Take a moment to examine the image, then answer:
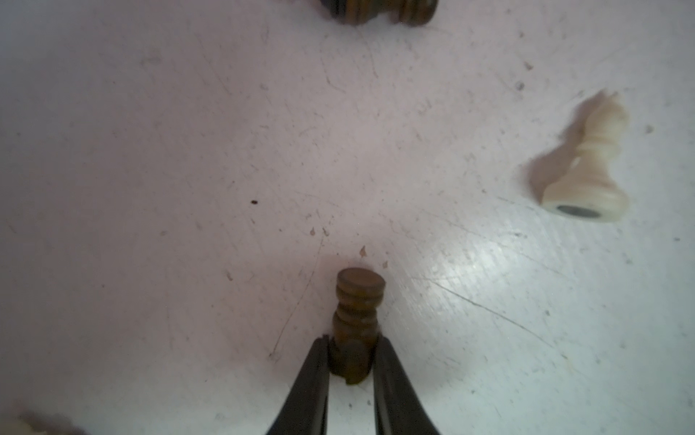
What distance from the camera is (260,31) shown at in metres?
0.082

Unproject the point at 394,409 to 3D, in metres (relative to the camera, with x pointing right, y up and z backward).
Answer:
(0.012, -0.046, -0.061)

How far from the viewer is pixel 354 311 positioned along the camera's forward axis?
0.085 metres

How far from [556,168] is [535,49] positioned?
3.6 centimetres

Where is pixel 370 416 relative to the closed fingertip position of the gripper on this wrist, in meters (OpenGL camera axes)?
(0.009, -0.028, -0.006)

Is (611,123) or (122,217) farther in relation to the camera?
(122,217)

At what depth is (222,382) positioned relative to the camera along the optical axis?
10.2 centimetres

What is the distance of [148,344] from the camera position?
10.1cm

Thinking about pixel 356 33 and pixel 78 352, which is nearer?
pixel 356 33

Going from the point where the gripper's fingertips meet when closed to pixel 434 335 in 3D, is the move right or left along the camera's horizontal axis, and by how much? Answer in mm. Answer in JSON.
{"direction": "right", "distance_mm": 33}

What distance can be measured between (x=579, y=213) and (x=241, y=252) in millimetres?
116

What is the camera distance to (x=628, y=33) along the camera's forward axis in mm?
75

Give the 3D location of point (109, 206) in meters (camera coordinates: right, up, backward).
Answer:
(-0.093, 0.003, -0.094)

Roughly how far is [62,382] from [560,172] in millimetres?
215

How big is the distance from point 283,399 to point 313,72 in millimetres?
120

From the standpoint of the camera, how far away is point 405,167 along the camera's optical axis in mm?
85

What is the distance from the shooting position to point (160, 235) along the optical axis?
0.094 m

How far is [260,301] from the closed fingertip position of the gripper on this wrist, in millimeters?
39

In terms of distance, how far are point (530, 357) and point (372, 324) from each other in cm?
6.2

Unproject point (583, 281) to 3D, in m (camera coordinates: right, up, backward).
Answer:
(0.084, -0.023, -0.087)

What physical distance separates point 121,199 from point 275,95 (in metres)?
0.071

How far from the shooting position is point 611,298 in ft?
0.285

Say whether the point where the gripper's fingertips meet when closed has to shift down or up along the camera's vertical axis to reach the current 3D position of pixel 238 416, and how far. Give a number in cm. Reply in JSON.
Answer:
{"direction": "down", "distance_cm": 3.1}

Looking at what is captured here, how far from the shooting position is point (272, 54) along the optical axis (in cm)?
8.3
